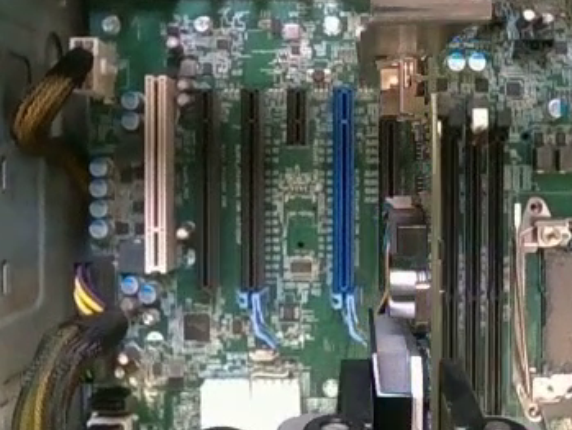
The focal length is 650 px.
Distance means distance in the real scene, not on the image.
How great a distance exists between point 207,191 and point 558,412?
0.610 feet

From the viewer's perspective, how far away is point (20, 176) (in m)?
0.258

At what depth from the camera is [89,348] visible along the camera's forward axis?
0.761 ft

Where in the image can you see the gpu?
(415,191)

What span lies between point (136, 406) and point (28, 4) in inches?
7.06

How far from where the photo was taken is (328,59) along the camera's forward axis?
290 mm

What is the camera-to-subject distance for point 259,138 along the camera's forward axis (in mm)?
291

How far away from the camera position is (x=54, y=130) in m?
0.282

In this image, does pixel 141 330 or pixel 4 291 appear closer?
pixel 4 291

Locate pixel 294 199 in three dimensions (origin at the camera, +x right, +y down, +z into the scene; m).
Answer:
(0.004, -0.007, 0.295)

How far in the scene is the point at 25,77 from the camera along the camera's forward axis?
26.1cm

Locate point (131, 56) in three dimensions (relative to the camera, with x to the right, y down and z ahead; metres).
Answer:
(-0.070, -0.072, 0.298)

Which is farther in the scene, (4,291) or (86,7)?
(86,7)

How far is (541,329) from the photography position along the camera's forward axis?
28.6 centimetres

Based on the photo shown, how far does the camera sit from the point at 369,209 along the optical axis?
0.953ft

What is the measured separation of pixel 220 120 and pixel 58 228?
0.083 metres

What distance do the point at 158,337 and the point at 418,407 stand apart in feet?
0.647
